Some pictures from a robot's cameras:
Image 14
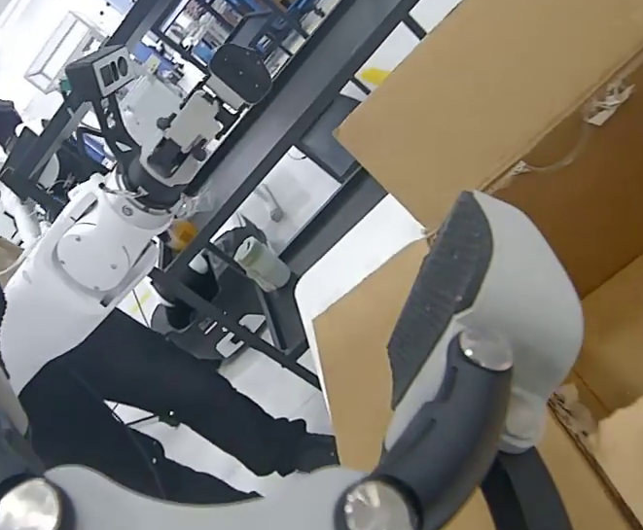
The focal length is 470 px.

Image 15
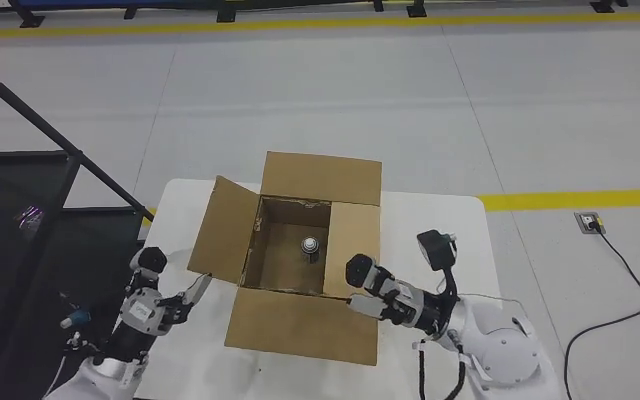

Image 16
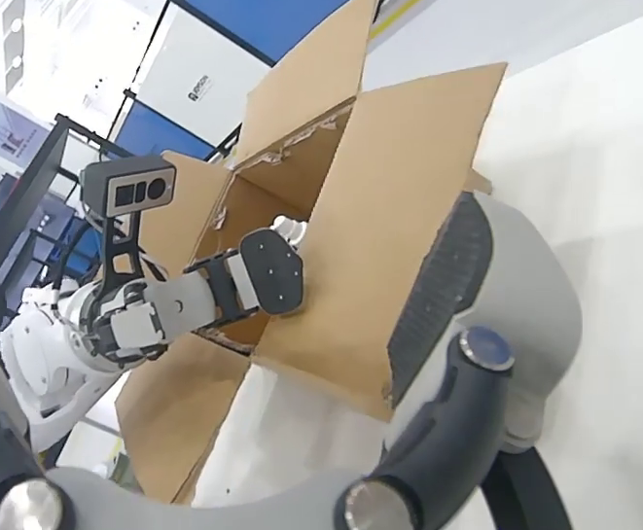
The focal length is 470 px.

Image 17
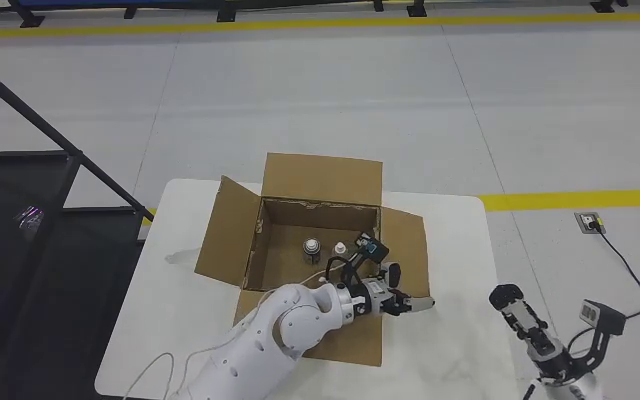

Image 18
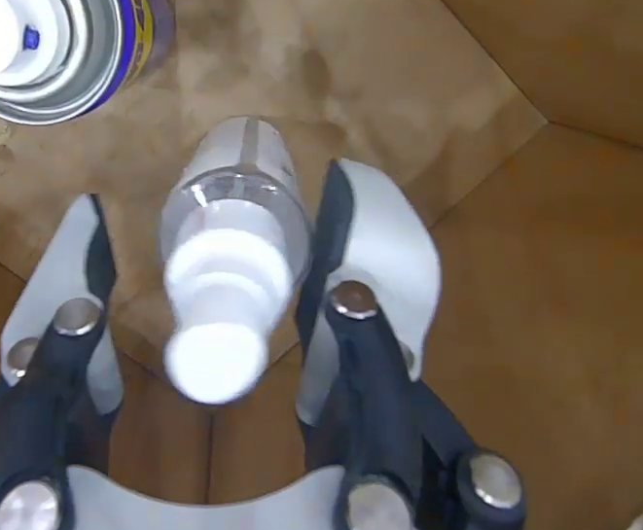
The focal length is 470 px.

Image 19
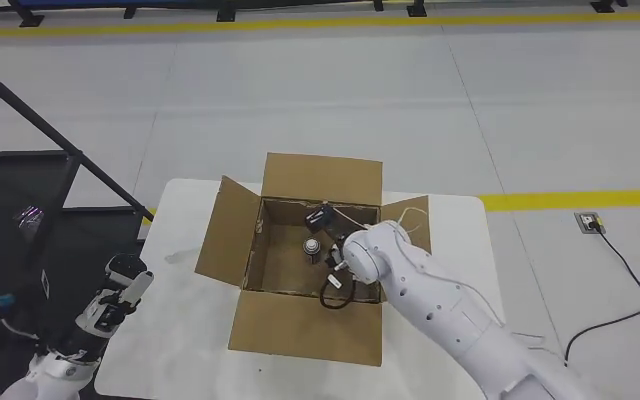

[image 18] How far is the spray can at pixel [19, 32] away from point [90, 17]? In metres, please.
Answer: roughly 0.017 m
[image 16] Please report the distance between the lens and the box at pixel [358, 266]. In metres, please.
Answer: It's about 0.333 m away.
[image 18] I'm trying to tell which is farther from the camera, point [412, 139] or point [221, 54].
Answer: Point [412, 139].
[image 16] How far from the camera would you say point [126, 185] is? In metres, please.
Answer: Depth: 0.327 m.
